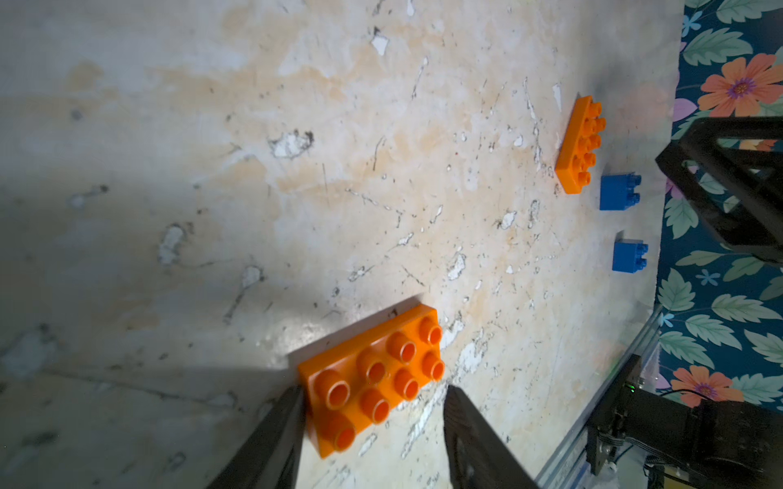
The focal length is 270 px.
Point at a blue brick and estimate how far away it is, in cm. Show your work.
Position in the image: (618, 190)
Edge pixels: (620, 175), (620, 210)
Span in the image = 210 - 175 = 35 px
Actual span ~ 3.2 cm
Distance from the camera = focal length * actual span / span in the image = 270 * 3.2 / 35 = 24.7 cm
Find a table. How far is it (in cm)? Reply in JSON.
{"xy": [211, 169], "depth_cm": 7.7}
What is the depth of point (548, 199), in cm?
20.5
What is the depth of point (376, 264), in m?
0.11
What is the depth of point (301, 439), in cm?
8.9
